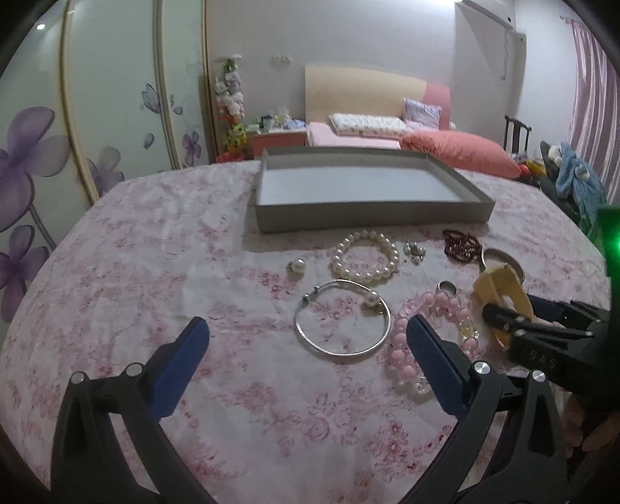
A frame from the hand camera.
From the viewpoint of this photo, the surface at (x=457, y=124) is 194 cm away.
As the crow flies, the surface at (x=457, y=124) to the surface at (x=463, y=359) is 283 cm.
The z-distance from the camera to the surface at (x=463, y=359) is 7 cm.
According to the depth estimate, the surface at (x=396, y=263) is 21 cm from the camera.
